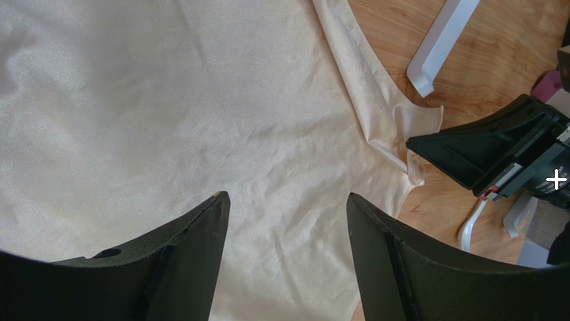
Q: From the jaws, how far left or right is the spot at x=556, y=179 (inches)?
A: About 10.0 in to the right, I think.
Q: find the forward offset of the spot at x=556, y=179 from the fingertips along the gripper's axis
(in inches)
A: The spot at x=556, y=179: 3.3 in.
